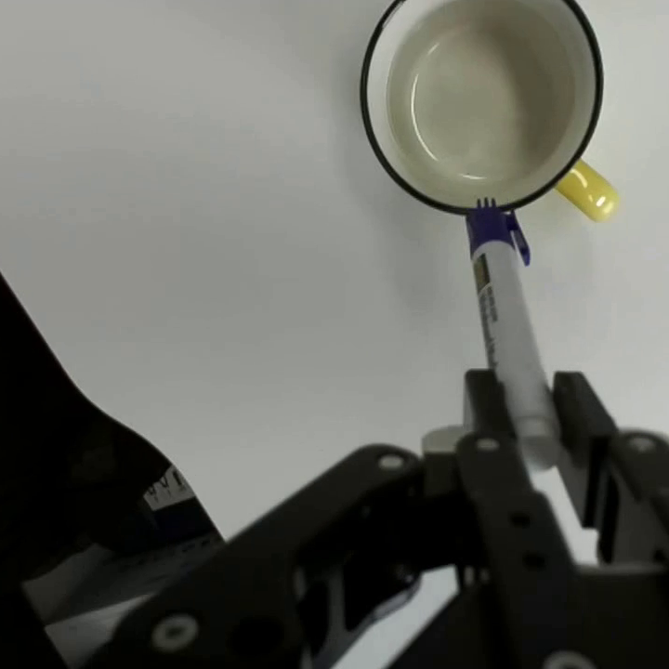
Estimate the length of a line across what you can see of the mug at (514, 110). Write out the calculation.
Actual size ≈ 10.9 cm
Edges: (361, 110), (598, 110)
Size in pixels = 598 - 361 = 237 px
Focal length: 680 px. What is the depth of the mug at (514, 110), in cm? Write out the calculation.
Depth = focal length · actual size / size in pixels = 680 · 10.9 / 237 = 31.3 cm
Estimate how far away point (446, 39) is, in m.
0.329
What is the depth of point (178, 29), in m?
0.354
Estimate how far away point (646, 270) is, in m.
0.363
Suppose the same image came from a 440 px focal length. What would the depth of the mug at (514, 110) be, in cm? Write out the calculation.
Depth = focal length · actual size / size in pixels = 440 · 10.9 / 237 = 20.2 cm
